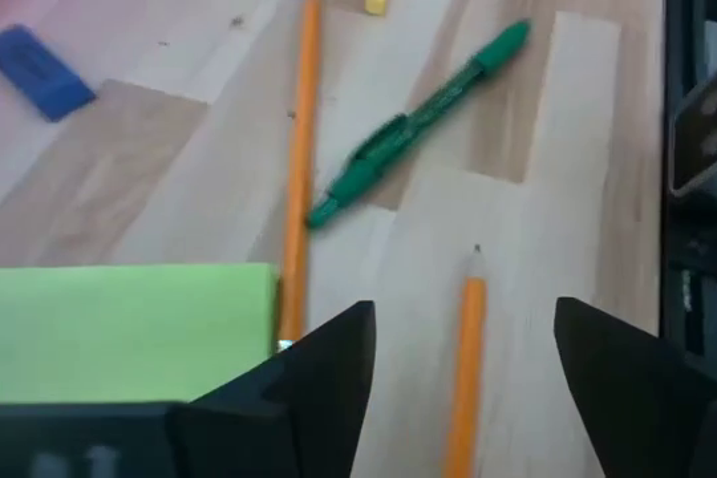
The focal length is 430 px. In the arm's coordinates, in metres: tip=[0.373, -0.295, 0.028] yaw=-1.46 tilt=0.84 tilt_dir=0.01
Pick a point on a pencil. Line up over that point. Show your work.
Pencil: pixel (468, 372)
Going straight down, the gripper lands at: (444, 349)
Gap right in the picture ≈ 0.007 m
Gap up in the picture ≈ -0.007 m
Picture right, in the arm's axes = (cos(yaw), sin(yaw)) = (cos(-1.46), sin(-1.46)) = (0.111, -0.994)
Picture up, in the arm's axes = (-sin(yaw), cos(yaw)) = (0.994, 0.111)
Move = gap right × picture right + gap up × picture up = 0.007 × (0.111, -0.994) + (-0.007) × (0.994, 0.111) = (-0.006, -0.008) m
Target = tip + move = (0.373, -0.295) + (-0.006, -0.008) = (0.367, -0.303) m
Length of the move = √((-0.006)² + (-0.008)²) = 0.010 m
Lined up before moving (within 0.02 m)? 0.010 < 0.02, so yes
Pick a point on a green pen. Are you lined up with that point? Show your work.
Green pen: pixel (380, 153)
Going straight down, the gripper lands at: (444, 349)
Gap right in the picture ≈ -0.023 m
Gap up in the picture ≈ 0.071 m
Picture right, in the arm's axes = (cos(yaw), sin(yaw)) = (cos(-1.46), sin(-1.46)) = (0.111, -0.994)
Picture up, in the arm's axes = (-sin(yaw), cos(yaw)) = (0.994, 0.111)
Move = gap right × picture right + gap up × picture up = -0.023 × (0.111, -0.994) + 0.071 × (0.994, 0.111) = (0.068, 0.031) m
Target = tip + move = (0.373, -0.295) + (0.068, 0.031) = (0.441, -0.264) m
Length of the move = √(0.068² + 0.031²) = 0.075 m
Lined up (within 0.02 m)? 0.075 ≥ 0.02, so no
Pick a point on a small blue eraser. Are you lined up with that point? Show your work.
Small blue eraser: pixel (40, 75)
Going straight down, the gripper lands at: (444, 349)
Gap right in the picture ≈ -0.161 m
Gap up in the picture ≈ 0.106 m
Picture right, in the arm's axes = (cos(yaw), sin(yaw)) = (cos(-1.46), sin(-1.46)) = (0.111, -0.994)
Picture up, in the arm's axes = (-sin(yaw), cos(yaw)) = (0.994, 0.111)
Move = gap right × picture right + gap up × picture up = -0.161 × (0.111, -0.994) + 0.106 × (0.994, 0.111) = (0.087, 0.172) m
Target = tip + move = (0.373, -0.295) + (0.087, 0.172) = (0.460, -0.123) m
Length of the move = √(0.087² + 0.172²) = 0.193 m
Lined up (within 0.02 m)? 0.193 ≥ 0.02, so no
